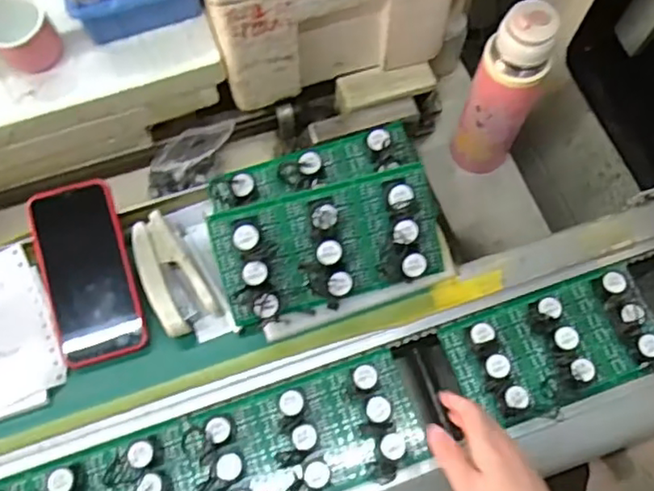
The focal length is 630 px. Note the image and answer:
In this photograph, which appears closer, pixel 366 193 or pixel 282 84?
pixel 366 193

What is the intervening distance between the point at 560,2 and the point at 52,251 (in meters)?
0.609

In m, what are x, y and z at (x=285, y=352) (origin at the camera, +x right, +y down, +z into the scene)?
(-0.038, 0.099, 0.584)

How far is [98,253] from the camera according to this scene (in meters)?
0.586

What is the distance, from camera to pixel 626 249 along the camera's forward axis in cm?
63.1

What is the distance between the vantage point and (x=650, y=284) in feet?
2.426

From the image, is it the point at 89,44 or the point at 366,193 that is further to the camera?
the point at 89,44

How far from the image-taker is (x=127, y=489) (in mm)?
535

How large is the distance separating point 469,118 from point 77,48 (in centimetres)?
42.5

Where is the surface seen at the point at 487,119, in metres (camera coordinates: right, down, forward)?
(0.169, -0.133, 0.669)

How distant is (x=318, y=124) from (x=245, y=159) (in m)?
0.108

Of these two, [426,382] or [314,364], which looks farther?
[426,382]

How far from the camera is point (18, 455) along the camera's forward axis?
1.778 ft

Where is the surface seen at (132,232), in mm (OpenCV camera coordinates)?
(-184, -13, 599)

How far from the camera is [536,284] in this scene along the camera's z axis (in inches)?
24.08

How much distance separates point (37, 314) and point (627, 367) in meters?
0.546

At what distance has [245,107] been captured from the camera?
0.720m

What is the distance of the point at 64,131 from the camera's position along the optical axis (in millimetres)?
677

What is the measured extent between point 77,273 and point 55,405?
0.120 m

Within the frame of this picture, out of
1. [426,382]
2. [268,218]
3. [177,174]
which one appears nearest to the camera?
[268,218]

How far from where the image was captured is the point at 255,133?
795 mm

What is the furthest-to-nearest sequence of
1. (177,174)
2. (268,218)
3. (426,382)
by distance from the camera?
(177,174) > (426,382) > (268,218)

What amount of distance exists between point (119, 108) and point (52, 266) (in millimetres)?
184
